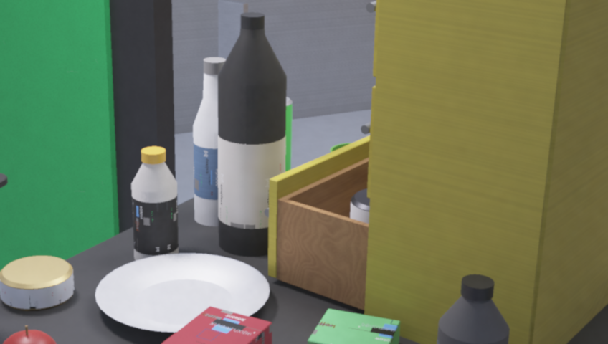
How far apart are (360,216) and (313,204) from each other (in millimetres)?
95

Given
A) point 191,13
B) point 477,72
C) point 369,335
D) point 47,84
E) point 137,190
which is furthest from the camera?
point 191,13

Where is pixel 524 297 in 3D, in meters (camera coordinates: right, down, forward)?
(0.225, 0.128, 1.055)

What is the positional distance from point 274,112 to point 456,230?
1.055 feet

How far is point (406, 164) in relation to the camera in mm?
1098

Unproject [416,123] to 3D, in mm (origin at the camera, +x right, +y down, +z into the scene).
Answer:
(117, -50, 1077)

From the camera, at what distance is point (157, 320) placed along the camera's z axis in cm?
117.9

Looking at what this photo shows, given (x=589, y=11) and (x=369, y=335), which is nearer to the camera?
(x=589, y=11)

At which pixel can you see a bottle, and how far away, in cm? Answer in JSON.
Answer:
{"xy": [154, 206], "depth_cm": 129.4}

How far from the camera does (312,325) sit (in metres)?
1.186

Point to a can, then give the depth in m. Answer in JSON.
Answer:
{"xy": [36, 283], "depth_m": 1.191}

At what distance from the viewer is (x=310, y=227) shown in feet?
4.010

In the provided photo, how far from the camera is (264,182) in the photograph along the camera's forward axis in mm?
1322

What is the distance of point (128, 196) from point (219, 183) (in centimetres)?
121.9

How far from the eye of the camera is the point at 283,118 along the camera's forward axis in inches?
51.91

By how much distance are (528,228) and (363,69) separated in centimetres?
418.9

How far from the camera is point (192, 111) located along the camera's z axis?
483.1 centimetres

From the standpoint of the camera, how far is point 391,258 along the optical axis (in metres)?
1.144

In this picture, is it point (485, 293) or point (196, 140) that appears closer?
point (485, 293)
